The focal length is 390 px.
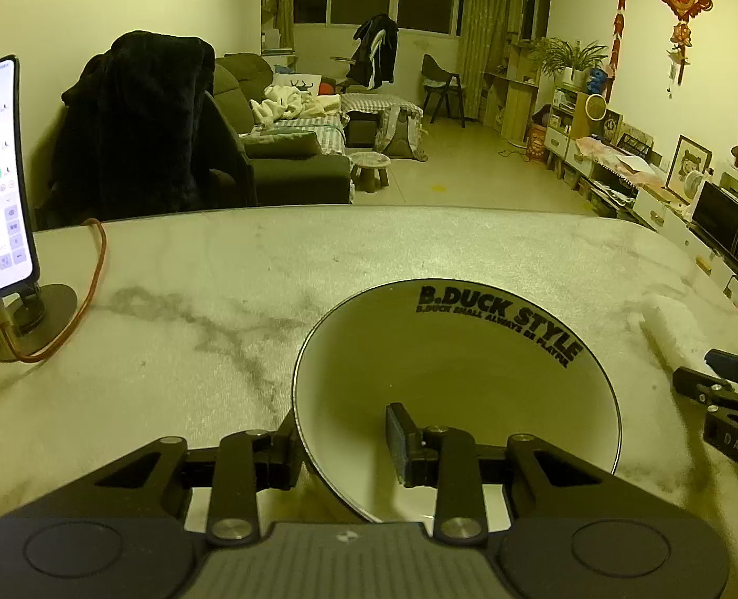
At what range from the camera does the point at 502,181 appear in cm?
272.7

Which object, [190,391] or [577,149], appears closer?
[190,391]

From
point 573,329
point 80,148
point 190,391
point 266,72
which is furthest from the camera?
point 266,72

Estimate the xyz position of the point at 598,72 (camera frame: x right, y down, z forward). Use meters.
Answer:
(1.911, -1.892, 2.396)

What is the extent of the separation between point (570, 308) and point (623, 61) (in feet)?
10.762

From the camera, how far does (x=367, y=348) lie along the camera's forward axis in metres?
0.160

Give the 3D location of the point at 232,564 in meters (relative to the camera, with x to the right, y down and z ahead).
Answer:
(-0.020, 0.039, 0.045)

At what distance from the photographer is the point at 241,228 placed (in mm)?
334

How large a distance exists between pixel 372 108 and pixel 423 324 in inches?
118.29

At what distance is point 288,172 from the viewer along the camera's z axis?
3.351 ft

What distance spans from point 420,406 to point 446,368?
2.1cm

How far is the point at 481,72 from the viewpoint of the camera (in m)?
4.069

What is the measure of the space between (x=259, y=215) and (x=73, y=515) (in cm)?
33.7

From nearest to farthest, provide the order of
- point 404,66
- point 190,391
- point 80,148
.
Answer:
1. point 190,391
2. point 80,148
3. point 404,66

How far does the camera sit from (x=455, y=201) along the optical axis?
7.559 ft

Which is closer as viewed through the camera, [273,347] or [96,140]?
[273,347]

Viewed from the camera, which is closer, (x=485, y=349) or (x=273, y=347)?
(x=485, y=349)

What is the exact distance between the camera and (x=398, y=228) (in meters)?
0.348

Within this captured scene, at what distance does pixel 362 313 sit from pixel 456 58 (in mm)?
4963

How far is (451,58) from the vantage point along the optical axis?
13.118 ft

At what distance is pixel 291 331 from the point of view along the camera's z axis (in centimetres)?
23.6

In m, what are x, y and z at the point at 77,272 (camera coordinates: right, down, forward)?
(-0.252, -0.027, 0.270)

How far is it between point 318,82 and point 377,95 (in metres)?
0.614
